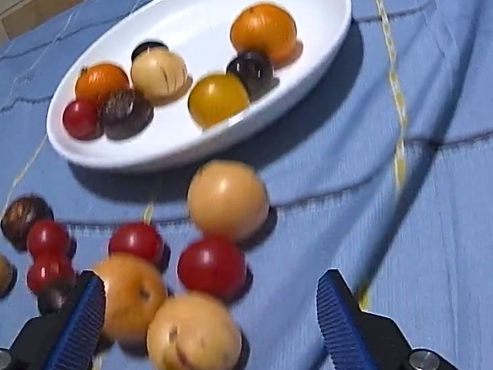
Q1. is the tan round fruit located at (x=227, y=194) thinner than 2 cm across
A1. No.

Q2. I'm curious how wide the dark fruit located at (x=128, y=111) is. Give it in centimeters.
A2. I'd say 4.1 cm.

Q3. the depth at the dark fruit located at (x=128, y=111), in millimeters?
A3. It's roughly 300 mm from the lens.

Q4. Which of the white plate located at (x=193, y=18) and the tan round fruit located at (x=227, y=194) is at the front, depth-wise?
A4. That's the tan round fruit.

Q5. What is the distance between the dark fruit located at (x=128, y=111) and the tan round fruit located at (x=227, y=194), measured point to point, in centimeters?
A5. Best guess: 13.4 cm.

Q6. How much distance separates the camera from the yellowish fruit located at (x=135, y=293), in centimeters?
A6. About 18.4 cm.

